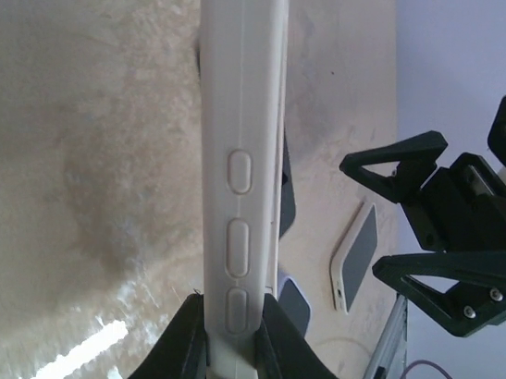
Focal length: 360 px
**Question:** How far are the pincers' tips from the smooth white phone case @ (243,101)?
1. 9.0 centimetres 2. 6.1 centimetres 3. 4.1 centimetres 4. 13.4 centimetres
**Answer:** 2. 6.1 centimetres

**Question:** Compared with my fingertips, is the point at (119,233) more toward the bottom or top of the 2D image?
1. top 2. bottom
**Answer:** 1. top

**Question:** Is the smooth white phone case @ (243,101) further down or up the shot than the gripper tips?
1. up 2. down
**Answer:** 1. up

